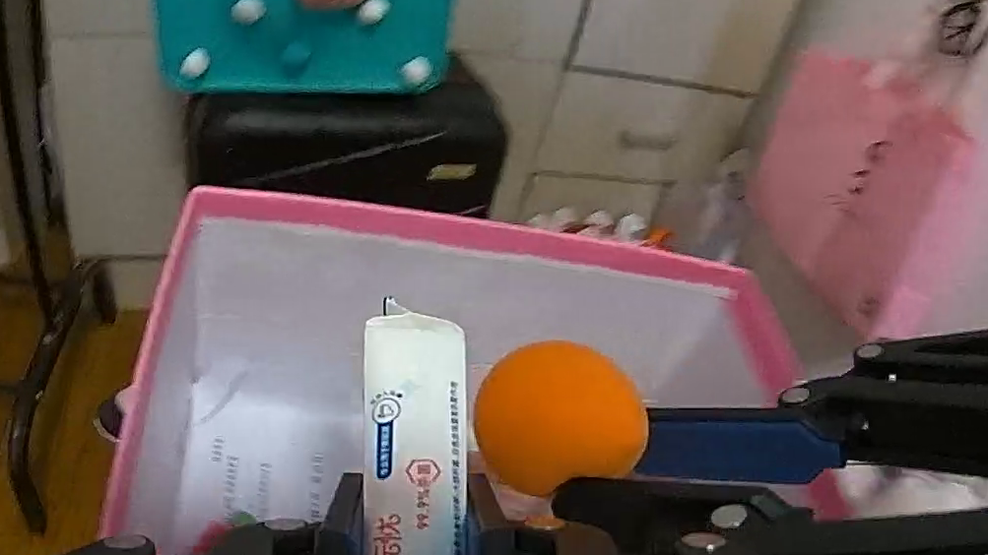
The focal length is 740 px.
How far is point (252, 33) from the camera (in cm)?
67.5
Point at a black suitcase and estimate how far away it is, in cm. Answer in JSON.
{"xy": [350, 145], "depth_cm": 75.0}
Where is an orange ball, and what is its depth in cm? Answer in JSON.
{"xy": [558, 416], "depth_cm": 16.1}
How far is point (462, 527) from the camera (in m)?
0.13
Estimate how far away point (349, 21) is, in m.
0.68
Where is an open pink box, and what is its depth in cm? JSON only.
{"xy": [163, 341], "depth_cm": 19.3}
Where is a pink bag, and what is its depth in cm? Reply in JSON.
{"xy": [862, 195], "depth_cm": 74.5}
